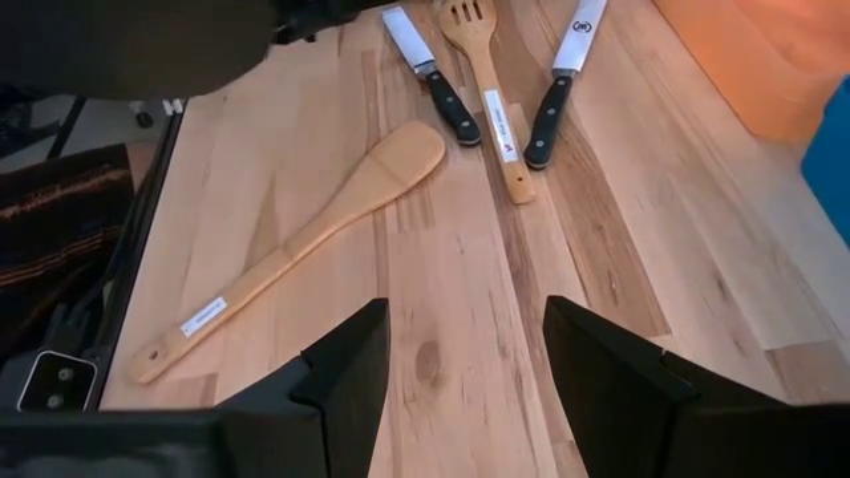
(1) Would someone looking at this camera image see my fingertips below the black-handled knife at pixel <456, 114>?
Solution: yes
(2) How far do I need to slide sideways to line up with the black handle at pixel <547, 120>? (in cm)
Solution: 8.2 centimetres right
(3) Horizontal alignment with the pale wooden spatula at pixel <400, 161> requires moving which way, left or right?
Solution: left
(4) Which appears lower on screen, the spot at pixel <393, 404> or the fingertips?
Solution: the spot at pixel <393, 404>
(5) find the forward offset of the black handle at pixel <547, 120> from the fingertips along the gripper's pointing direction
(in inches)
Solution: 10.8 inches
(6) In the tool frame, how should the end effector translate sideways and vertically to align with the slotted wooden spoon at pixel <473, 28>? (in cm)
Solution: 2.9 centimetres right / 10.4 centimetres up
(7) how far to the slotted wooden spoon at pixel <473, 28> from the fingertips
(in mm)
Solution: 421 millimetres
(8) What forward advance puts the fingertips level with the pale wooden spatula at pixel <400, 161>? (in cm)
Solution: 28.3 centimetres
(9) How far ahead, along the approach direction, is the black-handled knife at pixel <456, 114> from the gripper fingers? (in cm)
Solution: 30.1 centimetres
